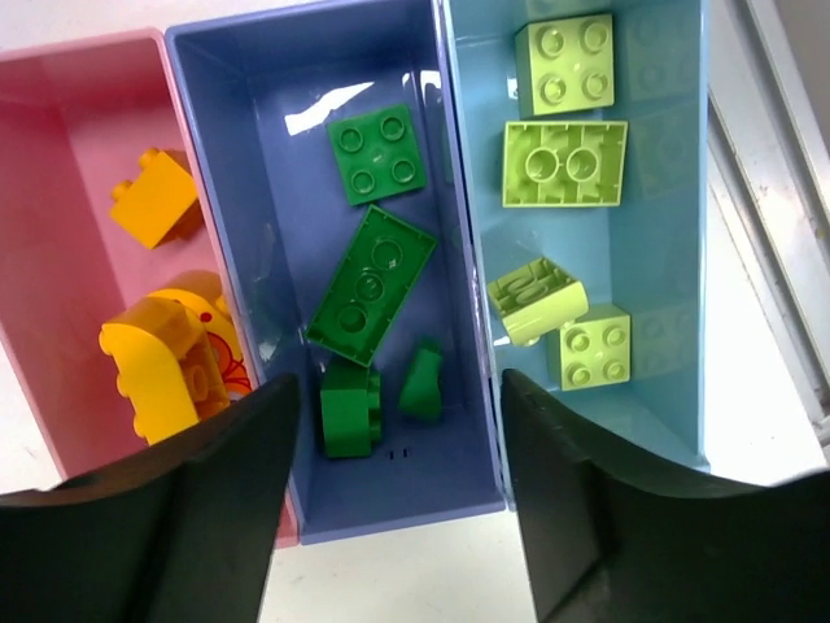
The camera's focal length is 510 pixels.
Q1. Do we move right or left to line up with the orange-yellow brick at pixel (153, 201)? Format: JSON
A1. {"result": "left"}

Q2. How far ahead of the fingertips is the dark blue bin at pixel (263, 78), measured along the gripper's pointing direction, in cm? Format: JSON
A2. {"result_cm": 11.6}

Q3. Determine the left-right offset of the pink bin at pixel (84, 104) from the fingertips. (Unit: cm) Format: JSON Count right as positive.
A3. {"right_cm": -11.8}

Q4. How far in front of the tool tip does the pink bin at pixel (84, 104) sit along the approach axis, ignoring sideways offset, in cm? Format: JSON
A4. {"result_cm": 10.0}

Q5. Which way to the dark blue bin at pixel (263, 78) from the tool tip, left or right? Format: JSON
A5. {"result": "left"}

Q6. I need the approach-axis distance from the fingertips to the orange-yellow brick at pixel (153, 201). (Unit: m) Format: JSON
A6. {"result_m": 0.067}

